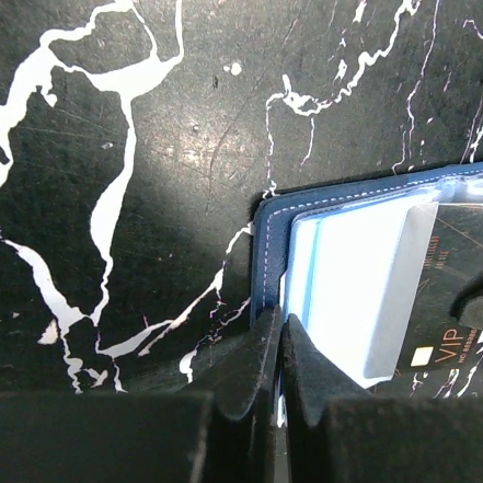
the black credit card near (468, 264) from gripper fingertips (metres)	0.083
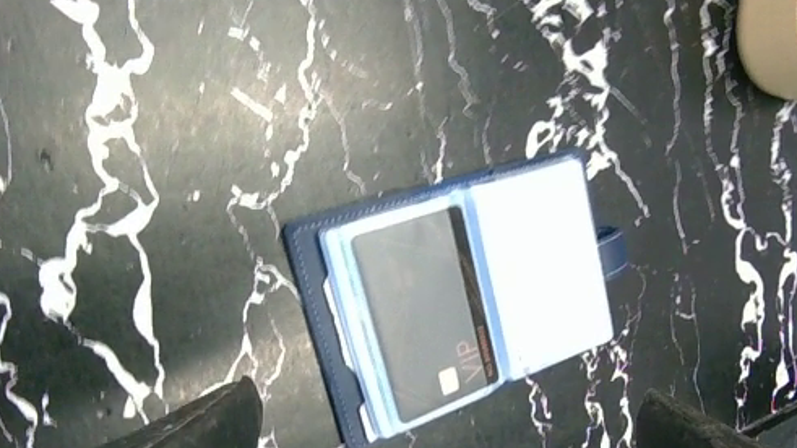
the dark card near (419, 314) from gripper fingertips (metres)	0.130
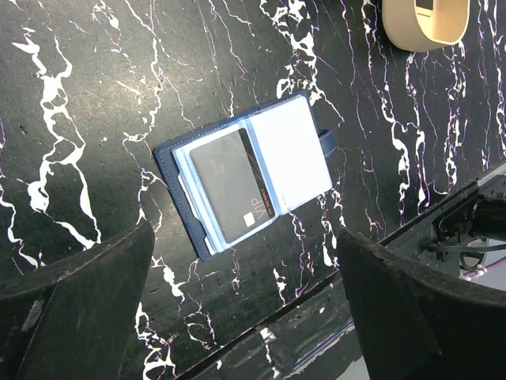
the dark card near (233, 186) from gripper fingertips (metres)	0.114
